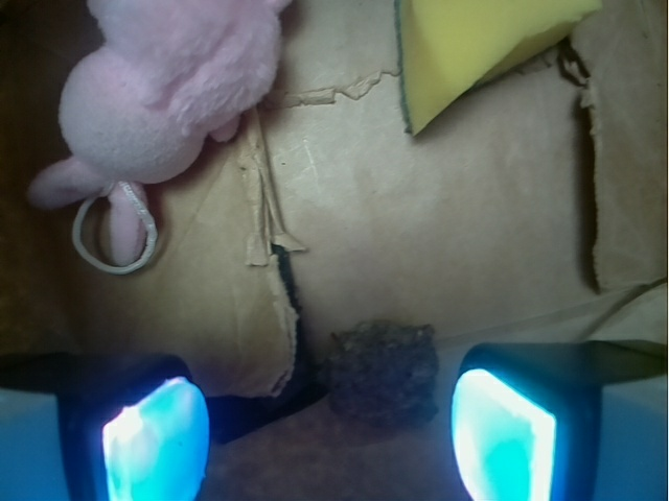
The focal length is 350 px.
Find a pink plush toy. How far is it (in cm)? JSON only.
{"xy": [167, 94], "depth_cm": 8.0}
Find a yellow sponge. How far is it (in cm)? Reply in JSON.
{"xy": [481, 46], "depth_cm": 8.2}
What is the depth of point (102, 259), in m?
0.116
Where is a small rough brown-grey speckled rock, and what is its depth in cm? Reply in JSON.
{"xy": [379, 370], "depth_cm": 9.8}
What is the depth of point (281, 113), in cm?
11.1
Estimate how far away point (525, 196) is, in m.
0.114
